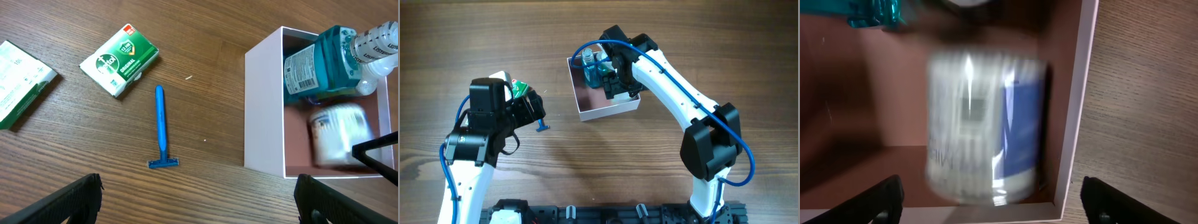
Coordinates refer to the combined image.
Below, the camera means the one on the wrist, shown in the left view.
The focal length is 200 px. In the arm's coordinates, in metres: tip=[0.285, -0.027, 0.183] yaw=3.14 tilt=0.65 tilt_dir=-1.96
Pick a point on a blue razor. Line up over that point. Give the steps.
Blue razor: pixel (161, 127)
Going straight down, the gripper lands at: (159, 155)
Error right in the image ≈ 0.002 m
Error up in the image ≈ 0.039 m
Image right, in the arm's axes = (cos(yaw), sin(yaw)) = (cos(3.14), sin(3.14)) = (-1.000, 0.002)
Image up, in the arm's axes = (-sin(yaw), cos(yaw)) = (-0.002, -1.000)
Move = error right · image right + error up · image up = 0.002 · (-1.000, 0.002) + 0.039 · (-0.002, -1.000) = (-0.002, -0.039) m
New position = tip + move = (0.285, -0.027) + (-0.002, -0.039) = (0.283, -0.066) m
Distance to move = √((-0.002)² + (-0.039)²) = 0.039 m
Lined up before the move (within 0.02 m)? 0.039 ≥ 0.02, so no
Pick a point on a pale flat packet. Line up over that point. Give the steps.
Pale flat packet: pixel (18, 81)
Going straight down, the gripper lands at: (159, 155)
Error right in the image ≈ -0.160 m
Error up in the image ≈ 0.085 m
Image right, in the arm's axes = (cos(yaw), sin(yaw)) = (cos(3.14), sin(3.14)) = (-1.000, 0.002)
Image up, in the arm's axes = (-sin(yaw), cos(yaw)) = (-0.002, -1.000)
Move = error right · image right + error up · image up = -0.160 · (-1.000, 0.002) + 0.085 · (-0.002, -1.000) = (0.160, -0.085) m
New position = tip + move = (0.285, -0.027) + (0.160, -0.085) = (0.445, -0.112) m
Distance to move = √(0.160² + (-0.085)²) = 0.181 m
Lined up before the move (within 0.02 m)? 0.181 ≥ 0.02, so no
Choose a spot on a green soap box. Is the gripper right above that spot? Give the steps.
Green soap box: pixel (119, 59)
Going straight down, the gripper lands at: (159, 155)
Error right in the image ≈ -0.056 m
Error up in the image ≈ 0.122 m
Image right, in the arm's axes = (cos(yaw), sin(yaw)) = (cos(3.14), sin(3.14)) = (-1.000, 0.002)
Image up, in the arm's axes = (-sin(yaw), cos(yaw)) = (-0.002, -1.000)
Move = error right · image right + error up · image up = -0.056 · (-1.000, 0.002) + 0.122 · (-0.002, -1.000) = (0.056, -0.122) m
New position = tip + move = (0.285, -0.027) + (0.056, -0.122) = (0.341, -0.149) m
Distance to move = √(0.056² + (-0.122)²) = 0.134 m
Lined up (within 0.02 m)? 0.134 ≥ 0.02, so no
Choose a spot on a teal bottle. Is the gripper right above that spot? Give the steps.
Teal bottle: pixel (317, 59)
Going straight down, the gripper lands at: (159, 155)
Error right in the image ≈ 0.186 m
Error up in the image ≈ 0.124 m
Image right, in the arm's axes = (cos(yaw), sin(yaw)) = (cos(3.14), sin(3.14)) = (-1.000, 0.002)
Image up, in the arm's axes = (-sin(yaw), cos(yaw)) = (-0.002, -1.000)
Move = error right · image right + error up · image up = 0.186 · (-1.000, 0.002) + 0.124 · (-0.002, -1.000) = (-0.186, -0.124) m
New position = tip + move = (0.285, -0.027) + (-0.186, -0.124) = (0.099, -0.151) m
Distance to move = √((-0.186)² + (-0.124)²) = 0.224 m
Lined up (within 0.02 m)? 0.224 ≥ 0.02, so no
